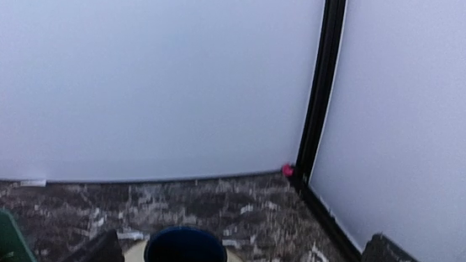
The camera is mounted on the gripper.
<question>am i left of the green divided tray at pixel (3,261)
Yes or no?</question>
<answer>no</answer>
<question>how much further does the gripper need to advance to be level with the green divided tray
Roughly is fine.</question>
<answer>33 mm more.</answer>
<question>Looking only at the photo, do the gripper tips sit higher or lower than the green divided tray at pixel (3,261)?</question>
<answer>The gripper tips are higher in the photo.</answer>
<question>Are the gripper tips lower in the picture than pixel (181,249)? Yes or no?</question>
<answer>No.</answer>
